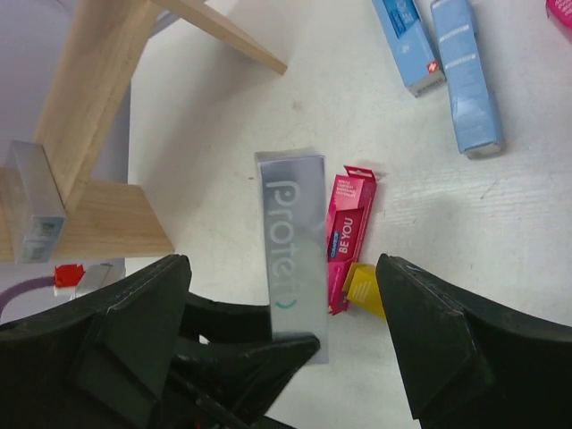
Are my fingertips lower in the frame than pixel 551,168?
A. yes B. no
A
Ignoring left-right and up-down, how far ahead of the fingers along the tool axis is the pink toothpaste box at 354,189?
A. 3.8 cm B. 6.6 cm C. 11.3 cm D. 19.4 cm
D
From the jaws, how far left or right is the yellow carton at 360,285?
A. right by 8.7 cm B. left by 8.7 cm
A
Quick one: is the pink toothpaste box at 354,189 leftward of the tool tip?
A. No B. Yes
A
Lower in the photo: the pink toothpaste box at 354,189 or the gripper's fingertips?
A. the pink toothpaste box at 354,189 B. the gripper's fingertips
B
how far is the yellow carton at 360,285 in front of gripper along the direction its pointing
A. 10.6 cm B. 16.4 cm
A
